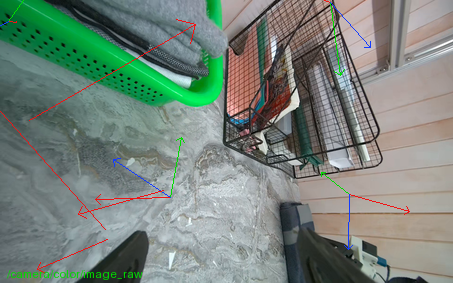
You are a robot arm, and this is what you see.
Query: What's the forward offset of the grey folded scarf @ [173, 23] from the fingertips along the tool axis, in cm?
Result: 12.0 centimetres.
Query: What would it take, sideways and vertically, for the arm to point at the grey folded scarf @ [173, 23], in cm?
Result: 4.7 centimetres left; 11.6 centimetres up.
